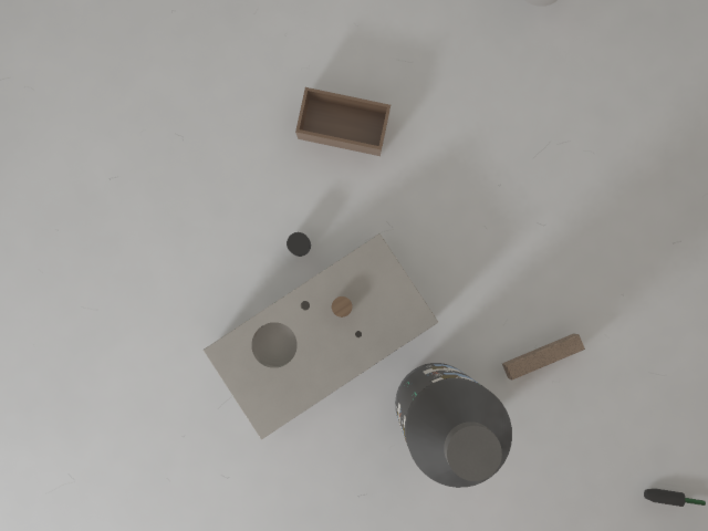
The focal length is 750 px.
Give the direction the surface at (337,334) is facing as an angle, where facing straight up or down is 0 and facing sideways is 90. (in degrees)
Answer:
~0°
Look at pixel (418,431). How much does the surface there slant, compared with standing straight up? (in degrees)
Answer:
~27°
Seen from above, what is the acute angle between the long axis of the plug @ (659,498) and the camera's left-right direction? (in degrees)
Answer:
~9°
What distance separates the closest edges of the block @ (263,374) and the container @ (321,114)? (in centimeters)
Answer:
~6.6 cm
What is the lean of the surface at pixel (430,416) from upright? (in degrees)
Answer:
~27°
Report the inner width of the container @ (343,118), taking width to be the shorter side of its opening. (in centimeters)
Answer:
~3.1 cm
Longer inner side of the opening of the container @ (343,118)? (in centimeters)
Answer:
~6.3 cm
